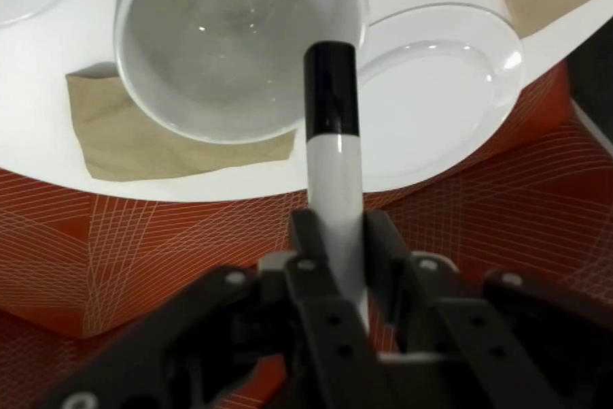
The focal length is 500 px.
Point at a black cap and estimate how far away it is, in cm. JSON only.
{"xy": [328, 60], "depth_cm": 17.3}
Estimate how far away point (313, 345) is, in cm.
9.0
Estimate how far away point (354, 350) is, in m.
0.089
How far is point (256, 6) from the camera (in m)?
0.308
